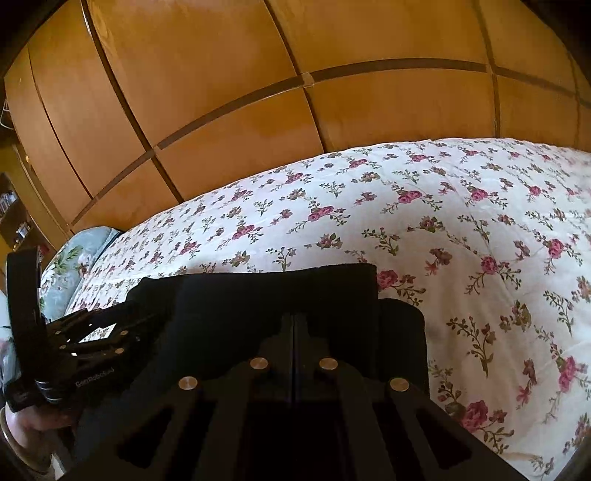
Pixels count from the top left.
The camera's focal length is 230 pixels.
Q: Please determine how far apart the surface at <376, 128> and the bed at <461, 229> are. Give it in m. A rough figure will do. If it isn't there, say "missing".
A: 0.28 meters
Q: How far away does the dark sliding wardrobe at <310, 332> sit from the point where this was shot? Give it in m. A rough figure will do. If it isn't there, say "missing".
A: missing
